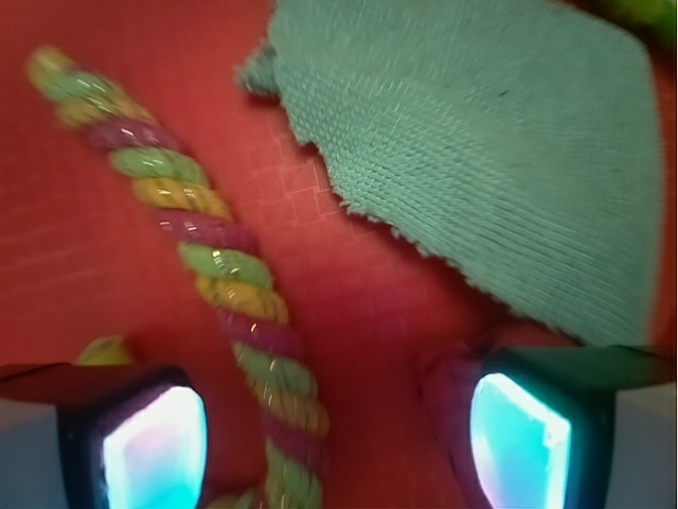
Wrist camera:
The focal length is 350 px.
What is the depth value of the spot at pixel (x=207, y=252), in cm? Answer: 10.6 cm.
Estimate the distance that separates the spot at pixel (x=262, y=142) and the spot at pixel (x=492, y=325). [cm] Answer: 9.6 cm.
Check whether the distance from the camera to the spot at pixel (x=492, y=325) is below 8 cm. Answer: No.
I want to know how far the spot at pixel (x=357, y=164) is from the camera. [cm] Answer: 10.7 cm.
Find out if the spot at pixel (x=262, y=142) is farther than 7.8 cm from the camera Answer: Yes.
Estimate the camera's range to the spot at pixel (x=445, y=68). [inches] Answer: 4.3 in.
